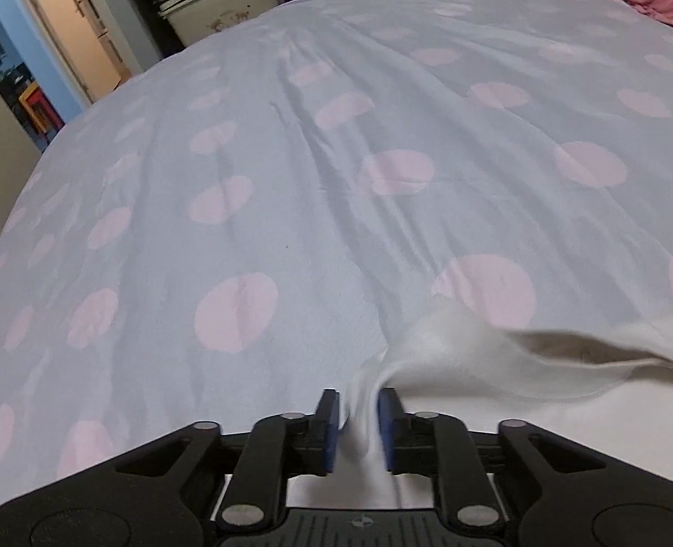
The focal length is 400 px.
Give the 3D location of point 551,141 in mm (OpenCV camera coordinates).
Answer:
(197, -127, 321)

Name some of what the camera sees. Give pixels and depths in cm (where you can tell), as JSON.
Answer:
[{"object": "white garment", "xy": [547, 359]}, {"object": "doorway", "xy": [11, 53]}, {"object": "bed", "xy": [306, 171], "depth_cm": 37.6}]

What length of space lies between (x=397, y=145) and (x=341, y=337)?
0.671 ft

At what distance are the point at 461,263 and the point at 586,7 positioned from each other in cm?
73.5

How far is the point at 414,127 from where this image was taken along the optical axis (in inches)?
14.91

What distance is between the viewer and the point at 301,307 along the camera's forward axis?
0.279 metres

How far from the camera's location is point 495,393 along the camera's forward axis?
0.181 metres

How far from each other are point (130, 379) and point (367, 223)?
0.228 metres

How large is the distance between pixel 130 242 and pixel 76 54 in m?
3.203

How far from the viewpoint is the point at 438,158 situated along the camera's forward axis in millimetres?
340

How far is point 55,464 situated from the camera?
25.3cm

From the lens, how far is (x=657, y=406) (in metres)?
0.165

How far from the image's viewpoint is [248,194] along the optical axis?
38.1 centimetres

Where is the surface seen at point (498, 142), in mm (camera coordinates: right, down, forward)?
(148, -123, 335)

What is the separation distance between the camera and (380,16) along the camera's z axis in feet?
2.150

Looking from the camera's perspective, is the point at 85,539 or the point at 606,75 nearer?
the point at 85,539

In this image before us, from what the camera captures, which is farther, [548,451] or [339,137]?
[339,137]

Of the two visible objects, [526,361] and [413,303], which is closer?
[526,361]
